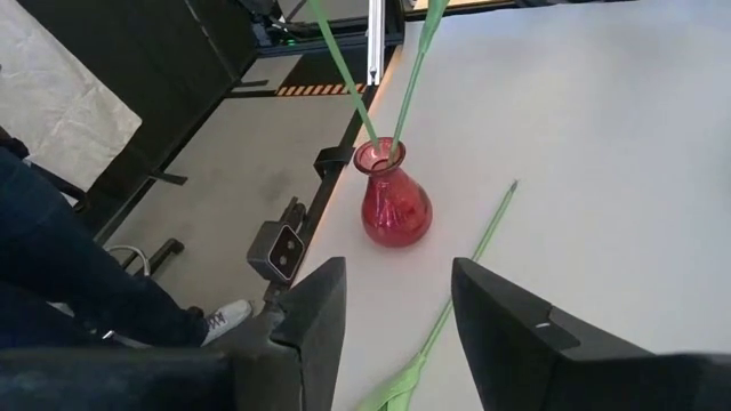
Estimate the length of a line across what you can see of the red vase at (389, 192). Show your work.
True size ~ 5.4 cm
Edges: (362, 202), (418, 183)
Size in pixels = sqrt((418 - 362)**2 + (202 - 183)**2) = 59 px
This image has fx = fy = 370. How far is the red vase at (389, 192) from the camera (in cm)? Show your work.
Depth = focal length * true size / size in pixels = 370 * 5.4 / 59 = 33.9 cm
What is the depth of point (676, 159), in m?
0.343
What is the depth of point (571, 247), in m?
0.319
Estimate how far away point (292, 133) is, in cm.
192.7
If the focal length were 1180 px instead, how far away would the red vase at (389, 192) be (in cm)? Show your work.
Depth = focal length * true size / size in pixels = 1180 * 5.4 / 59 = 108.0 cm
